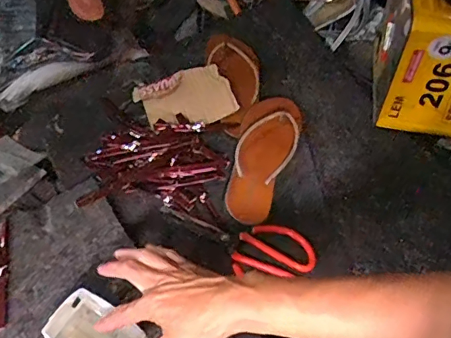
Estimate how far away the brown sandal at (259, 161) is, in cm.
75.9
